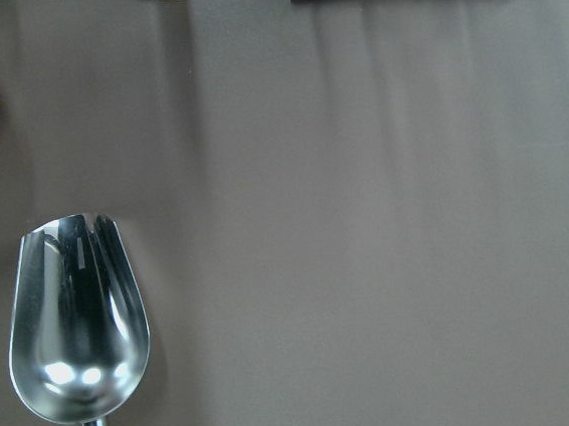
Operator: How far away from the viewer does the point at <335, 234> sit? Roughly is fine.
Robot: 0.37 m
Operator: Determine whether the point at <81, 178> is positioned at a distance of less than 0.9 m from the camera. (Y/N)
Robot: Y
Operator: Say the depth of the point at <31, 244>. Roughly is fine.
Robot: 0.34 m
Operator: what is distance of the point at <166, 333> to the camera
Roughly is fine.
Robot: 0.37 m
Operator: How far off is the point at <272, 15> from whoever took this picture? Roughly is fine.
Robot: 0.38 m
